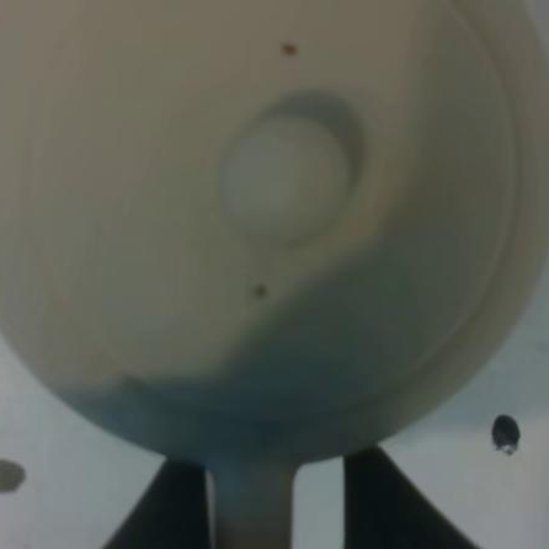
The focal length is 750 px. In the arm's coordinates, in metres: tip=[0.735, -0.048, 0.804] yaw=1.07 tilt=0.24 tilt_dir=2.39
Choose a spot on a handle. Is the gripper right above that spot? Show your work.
Handle: at (249, 548)
Where the gripper would land: (258, 483)
Error right in the picture ≈ -0.002 m
Error up in the picture ≈ -0.007 m
Picture right, in the arm's axes = (cos(yaw), sin(yaw)) = (cos(1.07), sin(1.07)) = (0.480, 0.877)
Picture up, in the arm's axes = (-sin(yaw), cos(yaw)) = (-0.877, 0.480)
Move = error right × picture right + error up × picture up = -0.002 × (0.480, 0.877) + (-0.007) × (-0.877, 0.480) = (0.005, -0.005) m
Goal = tip + move = (0.735, -0.048) + (0.005, -0.005) = (0.740, -0.053) m
Distance to move = √(0.005² + (-0.005)²) = 0.007 m
Lined up (within 0.02 m)? 0.007 < 0.02, so yes
